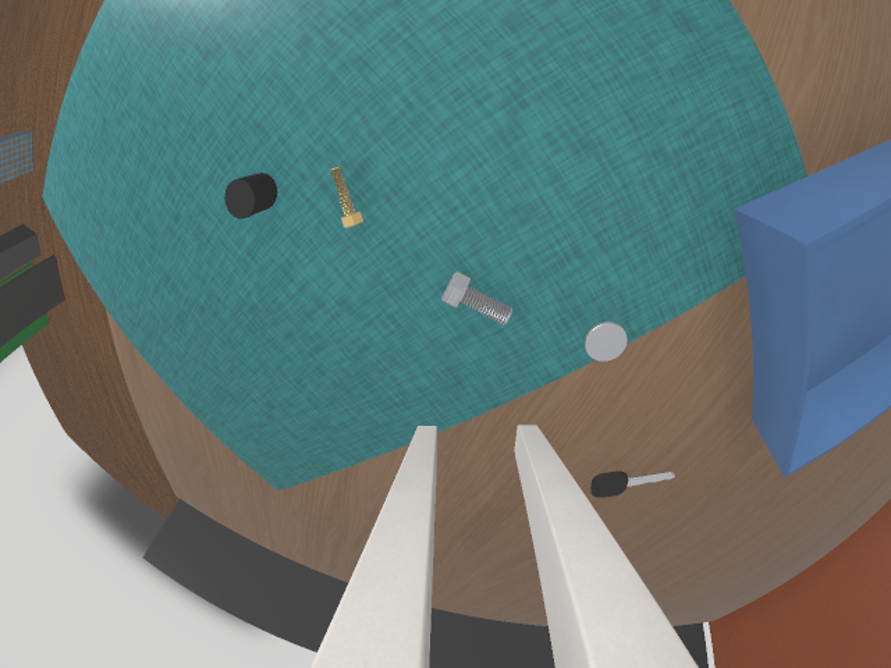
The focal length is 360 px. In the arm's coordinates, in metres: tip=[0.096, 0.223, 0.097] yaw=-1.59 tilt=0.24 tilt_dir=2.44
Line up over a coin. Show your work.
Coin: pixel (606, 341)
Going straight down, the gripper lands at: (487, 354)
Gap right in the picture ≈ 0.052 m
Gap up in the picture ≈ 0.014 m
Picture right, in the arm's axes = (cos(yaw), sin(yaw)) = (cos(-1.59), sin(-1.59)) = (-0.019, -1.000)
Picture up, in the arm's axes = (-sin(yaw), cos(yaw)) = (1.000, -0.019)
Move = gap right × picture right + gap up × picture up = 0.052 × (-0.019, -1.000) + 0.014 × (1.000, -0.019) = (0.013, -0.052) m
Goal = tip + move = (0.096, 0.223) + (0.013, -0.052) = (0.109, 0.171) m
Length of the move = √(0.013² + (-0.052)²) = 0.054 m
Lined up before moving (within 0.02 m)? 0.054 ≥ 0.02, so no
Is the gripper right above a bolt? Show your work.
Bolt: pixel (474, 299)
Going straight down, the gripper lands at: (487, 354)
Gap right in the picture ≈ -0.007 m
Gap up in the picture ≈ 0.032 m
Picture right, in the arm's axes = (cos(yaw), sin(yaw)) = (cos(-1.59), sin(-1.59)) = (-0.019, -1.000)
Picture up, in the arm's axes = (-sin(yaw), cos(yaw)) = (1.000, -0.019)
Move = gap right × picture right + gap up × picture up = -0.007 × (-0.019, -1.000) + 0.032 × (1.000, -0.019) = (0.032, 0.006) m
Goal = tip + move = (0.096, 0.223) + (0.032, 0.006) = (0.128, 0.229) m
Length of the move = √(0.032² + 0.006²) = 0.033 m
Lined up (within 0.02 m)? 0.033 ≥ 0.02, so no
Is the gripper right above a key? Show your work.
Key: pixel (621, 482)
Going straight down, the gripper lands at: (487, 354)
Gap right in the picture ≈ 0.092 m
Gap up in the picture ≈ -0.084 m
Picture right, in the arm's axes = (cos(yaw), sin(yaw)) = (cos(-1.59), sin(-1.59)) = (-0.019, -1.000)
Picture up, in the arm's axes = (-sin(yaw), cos(yaw)) = (1.000, -0.019)
Move = gap right × picture right + gap up × picture up = 0.092 × (-0.019, -1.000) + (-0.084) × (1.000, -0.019) = (-0.086, -0.090) m
Goal = tip + move = (0.096, 0.223) + (-0.086, -0.090) = (0.010, 0.133) m
Length of the move = √((-0.086)² + (-0.090)²) = 0.124 m
Lined up (within 0.02 m)? 0.124 ≥ 0.02, so no
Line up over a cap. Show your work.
Cap: pixel (251, 195)
Going straight down, the gripper lands at: (487, 354)
Gap right in the picture ≈ -0.094 m
Gap up in the picture ≈ 0.076 m
Picture right, in the arm's axes = (cos(yaw), sin(yaw)) = (cos(-1.59), sin(-1.59)) = (-0.019, -1.000)
Picture up, in the arm's axes = (-sin(yaw), cos(yaw)) = (1.000, -0.019)
Move = gap right × picture right + gap up × picture up = -0.094 × (-0.019, -1.000) + 0.076 × (1.000, -0.019) = (0.078, 0.093) m
Goal = tip + move = (0.096, 0.223) + (0.078, 0.093) = (0.174, 0.316) m
Length of the move = √(0.078² + 0.093²) = 0.121 m
Lined up before moving (within 0.02 m)? 0.121 ≥ 0.02, so no
